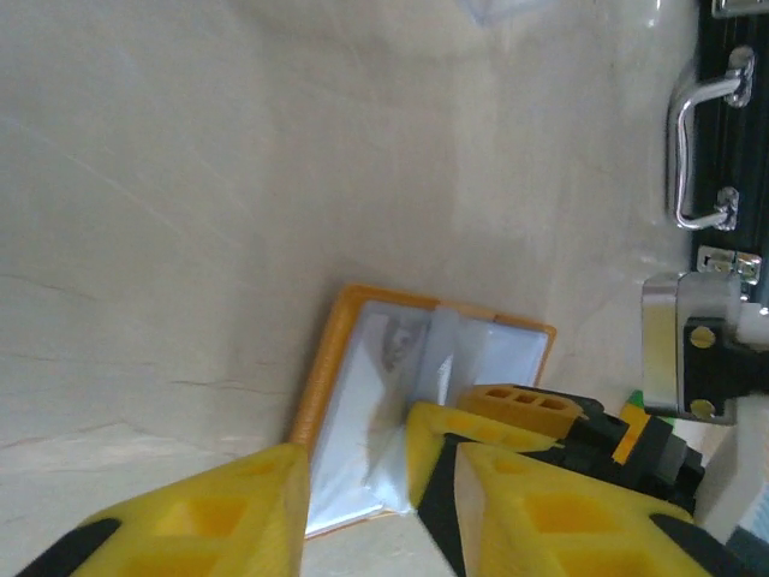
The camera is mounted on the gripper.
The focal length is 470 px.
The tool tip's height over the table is 7 cm.
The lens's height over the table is 13 cm.
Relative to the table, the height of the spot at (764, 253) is 5 cm.
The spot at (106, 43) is 0 cm above the table.
